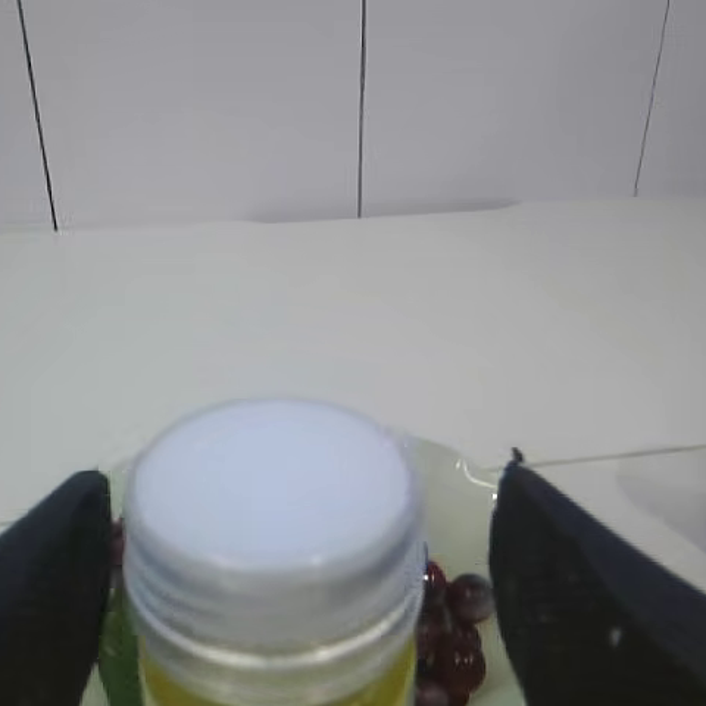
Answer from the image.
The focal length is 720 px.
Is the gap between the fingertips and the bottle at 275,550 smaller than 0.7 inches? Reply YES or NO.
NO

